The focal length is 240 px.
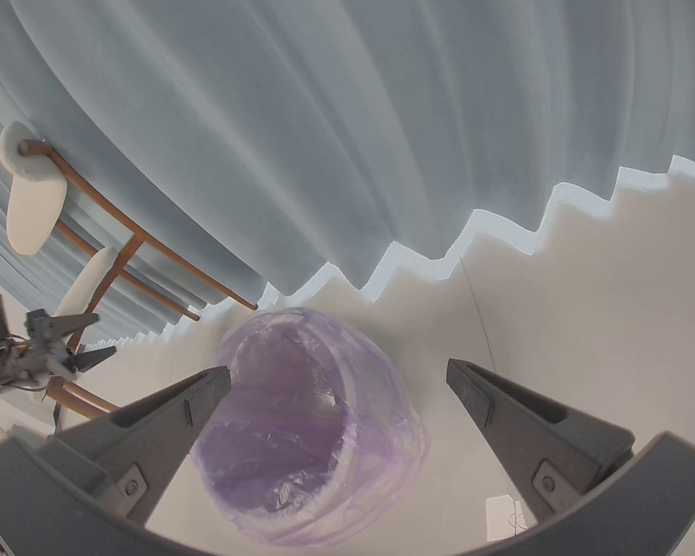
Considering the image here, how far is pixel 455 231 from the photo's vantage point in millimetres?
432

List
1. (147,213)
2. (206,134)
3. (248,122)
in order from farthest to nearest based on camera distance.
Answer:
1. (147,213)
2. (206,134)
3. (248,122)

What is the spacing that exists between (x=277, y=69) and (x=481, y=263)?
1.599 ft

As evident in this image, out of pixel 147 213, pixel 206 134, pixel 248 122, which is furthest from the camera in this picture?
pixel 147 213

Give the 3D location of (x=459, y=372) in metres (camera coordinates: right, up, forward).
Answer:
(0.043, -0.037, 0.085)

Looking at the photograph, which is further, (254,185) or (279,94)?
(254,185)

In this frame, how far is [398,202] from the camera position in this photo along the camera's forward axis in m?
0.373

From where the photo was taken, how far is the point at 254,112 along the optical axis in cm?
24.8

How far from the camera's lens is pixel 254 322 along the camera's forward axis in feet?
0.935

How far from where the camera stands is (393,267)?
1.766ft

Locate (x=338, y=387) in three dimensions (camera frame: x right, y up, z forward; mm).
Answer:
(-7, -94, 195)

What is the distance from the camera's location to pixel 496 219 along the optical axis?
46.4 cm

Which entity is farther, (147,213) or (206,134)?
(147,213)

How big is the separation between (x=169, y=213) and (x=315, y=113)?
39.4 cm

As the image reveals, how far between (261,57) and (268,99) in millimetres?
61

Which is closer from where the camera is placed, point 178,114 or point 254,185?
point 178,114

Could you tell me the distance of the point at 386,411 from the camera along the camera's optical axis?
0.630 ft

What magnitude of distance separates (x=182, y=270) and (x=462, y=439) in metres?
0.784

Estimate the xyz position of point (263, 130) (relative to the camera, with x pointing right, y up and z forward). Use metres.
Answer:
(-0.112, 0.193, 0.264)

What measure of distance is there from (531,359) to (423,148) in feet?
1.182

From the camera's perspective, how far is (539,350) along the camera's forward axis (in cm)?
30.8

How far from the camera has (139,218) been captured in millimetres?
391

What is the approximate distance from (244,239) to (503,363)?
1.745 ft
